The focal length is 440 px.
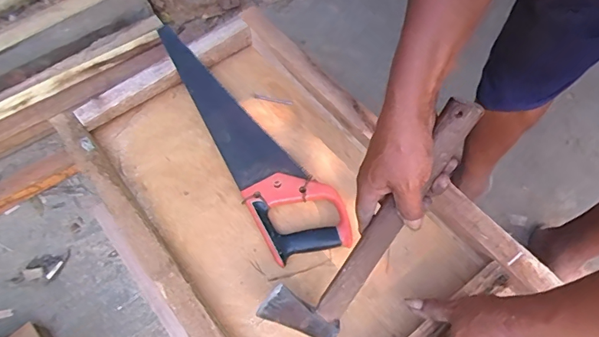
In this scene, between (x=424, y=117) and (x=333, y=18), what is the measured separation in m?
0.94

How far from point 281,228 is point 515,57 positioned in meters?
0.41

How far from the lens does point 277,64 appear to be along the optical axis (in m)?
0.78

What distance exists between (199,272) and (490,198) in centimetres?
69.5

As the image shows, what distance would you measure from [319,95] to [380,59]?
54.5 centimetres

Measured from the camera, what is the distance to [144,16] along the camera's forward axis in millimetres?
1185

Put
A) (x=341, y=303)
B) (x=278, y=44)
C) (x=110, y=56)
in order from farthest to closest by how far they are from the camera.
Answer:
(x=110, y=56)
(x=278, y=44)
(x=341, y=303)

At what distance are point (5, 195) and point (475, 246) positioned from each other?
99.2 cm

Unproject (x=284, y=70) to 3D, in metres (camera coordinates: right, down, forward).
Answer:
(-0.027, -0.173, 0.777)

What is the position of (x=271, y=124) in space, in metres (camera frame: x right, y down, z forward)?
(-0.048, -0.074, 0.740)

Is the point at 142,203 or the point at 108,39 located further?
the point at 108,39

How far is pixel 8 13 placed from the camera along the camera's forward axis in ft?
3.59

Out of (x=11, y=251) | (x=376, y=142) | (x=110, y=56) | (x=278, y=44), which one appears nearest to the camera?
(x=376, y=142)

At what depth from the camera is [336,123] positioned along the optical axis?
0.74 metres

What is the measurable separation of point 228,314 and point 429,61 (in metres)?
0.43

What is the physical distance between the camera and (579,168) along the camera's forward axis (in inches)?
40.31

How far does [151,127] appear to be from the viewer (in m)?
0.75

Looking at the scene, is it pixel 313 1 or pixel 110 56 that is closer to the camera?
pixel 110 56

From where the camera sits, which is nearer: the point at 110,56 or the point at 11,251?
the point at 11,251

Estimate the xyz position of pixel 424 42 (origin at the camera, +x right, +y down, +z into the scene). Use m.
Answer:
(0.109, -0.109, 0.386)

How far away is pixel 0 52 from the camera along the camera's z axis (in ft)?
3.61

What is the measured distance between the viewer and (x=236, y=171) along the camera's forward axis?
0.68 m

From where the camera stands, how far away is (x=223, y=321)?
60.8 cm
